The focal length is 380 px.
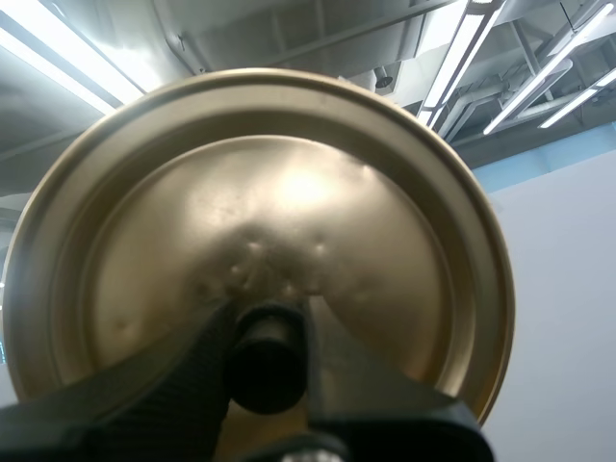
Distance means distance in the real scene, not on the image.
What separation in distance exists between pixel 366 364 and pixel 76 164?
122 millimetres

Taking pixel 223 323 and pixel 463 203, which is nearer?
pixel 223 323

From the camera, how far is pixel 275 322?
0.120 m

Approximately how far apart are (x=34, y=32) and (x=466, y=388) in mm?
1518

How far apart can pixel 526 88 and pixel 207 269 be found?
137.63 inches

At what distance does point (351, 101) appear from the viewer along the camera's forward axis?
0.138m

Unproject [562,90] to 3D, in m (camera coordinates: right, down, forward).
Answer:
(2.409, -1.352, 3.601)

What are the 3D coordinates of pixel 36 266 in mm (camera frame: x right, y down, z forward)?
(-99, 13, 132)

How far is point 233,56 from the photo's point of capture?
6.699ft

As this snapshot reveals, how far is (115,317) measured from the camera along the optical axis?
142 mm

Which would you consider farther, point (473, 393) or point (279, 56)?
point (279, 56)

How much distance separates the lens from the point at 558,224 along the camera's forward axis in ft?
1.438

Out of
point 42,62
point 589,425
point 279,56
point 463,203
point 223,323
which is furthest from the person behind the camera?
point 279,56

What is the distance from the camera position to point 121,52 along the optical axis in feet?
5.970

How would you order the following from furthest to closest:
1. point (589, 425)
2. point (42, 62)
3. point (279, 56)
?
1. point (279, 56)
2. point (42, 62)
3. point (589, 425)

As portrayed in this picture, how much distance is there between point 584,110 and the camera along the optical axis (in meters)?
3.948

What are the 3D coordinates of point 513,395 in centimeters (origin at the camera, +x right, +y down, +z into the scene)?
(23.1, 19.3, 43.2)

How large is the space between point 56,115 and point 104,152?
2.546 metres

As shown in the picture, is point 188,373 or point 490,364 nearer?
point 188,373

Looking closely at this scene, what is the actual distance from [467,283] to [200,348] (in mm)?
100

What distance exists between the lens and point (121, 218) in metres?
0.141

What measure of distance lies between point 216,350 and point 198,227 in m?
0.053

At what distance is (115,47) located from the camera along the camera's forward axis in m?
1.783
